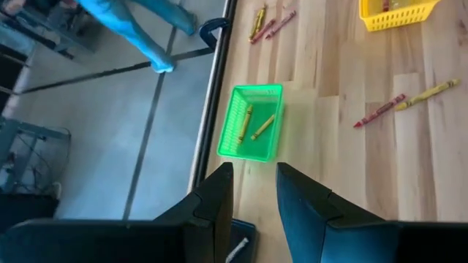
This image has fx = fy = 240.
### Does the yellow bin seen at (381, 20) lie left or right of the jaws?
Right.

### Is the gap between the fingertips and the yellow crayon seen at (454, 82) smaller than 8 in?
No.

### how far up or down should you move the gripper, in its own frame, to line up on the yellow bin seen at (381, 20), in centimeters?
10.1 cm up.

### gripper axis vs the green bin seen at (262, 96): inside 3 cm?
No.

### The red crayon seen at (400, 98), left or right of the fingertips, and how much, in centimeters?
26.2 cm to the right.

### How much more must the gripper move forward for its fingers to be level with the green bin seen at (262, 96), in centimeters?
About 39.8 cm.

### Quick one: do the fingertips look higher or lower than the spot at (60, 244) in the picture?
Higher.

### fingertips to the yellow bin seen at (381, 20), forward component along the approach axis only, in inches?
About 14.2 in.

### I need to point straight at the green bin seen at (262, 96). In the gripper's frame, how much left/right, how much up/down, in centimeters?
4.4 cm to the right, then 4.1 cm down.

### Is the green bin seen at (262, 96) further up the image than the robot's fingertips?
Yes.

